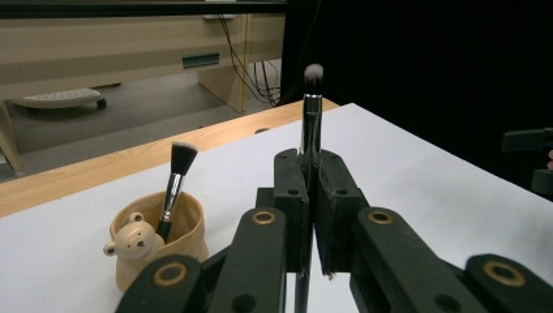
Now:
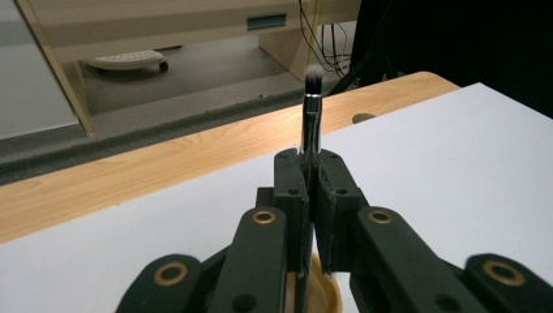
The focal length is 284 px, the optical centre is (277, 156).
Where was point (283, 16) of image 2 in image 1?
[216, 55]
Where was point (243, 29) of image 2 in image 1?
[179, 67]
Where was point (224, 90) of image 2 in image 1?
[165, 124]
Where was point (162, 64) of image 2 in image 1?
[100, 101]
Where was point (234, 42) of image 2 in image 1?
[173, 79]
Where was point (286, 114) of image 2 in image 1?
[203, 131]
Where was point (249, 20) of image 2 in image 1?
[185, 59]
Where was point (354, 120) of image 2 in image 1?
[255, 132]
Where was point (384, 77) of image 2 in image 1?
hidden
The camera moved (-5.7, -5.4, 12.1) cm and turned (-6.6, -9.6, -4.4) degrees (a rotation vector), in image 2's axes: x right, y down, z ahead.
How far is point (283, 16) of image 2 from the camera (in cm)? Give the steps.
In image 1: (216, 55)
Lens distortion: small
Corrected for the turn = (216, 55) rotated by (6.6, 9.6, 4.4) degrees = (272, 16)
Shift in x = 272 - 283 = -11 px
Pixels from centre = 272 - 277 = -5 px
Depth = (focal length * move right - pixels from centre * move ahead) / shift = (284 * (-5.7) - (-5) * 12.1) / (-11) = (-1618.8 - (-60.5)) / (-11) = -1558.3 / (-11) = 141.7 cm
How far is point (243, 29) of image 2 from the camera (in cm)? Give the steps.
In image 1: (179, 67)
Lens distortion: small
Corrected for the turn = (179, 67) rotated by (6.6, 9.6, 4.4) degrees = (235, 28)
Shift in x = 235 - 243 = -8 px, too small to triangulate
Estimated depth ~ 134.1 cm
